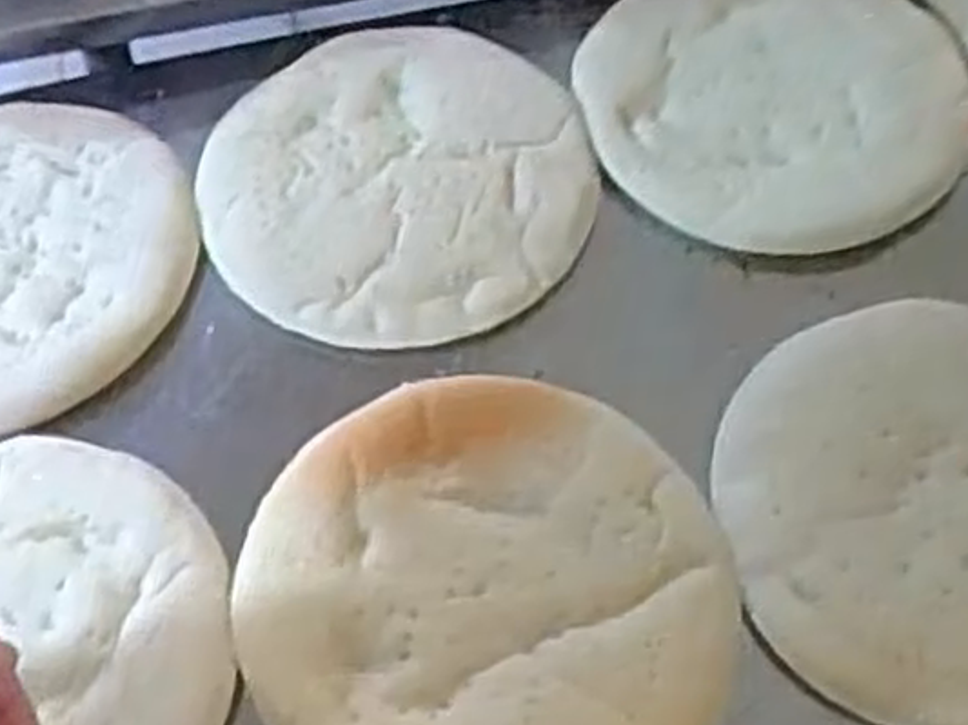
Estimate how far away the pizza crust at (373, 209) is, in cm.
69.1
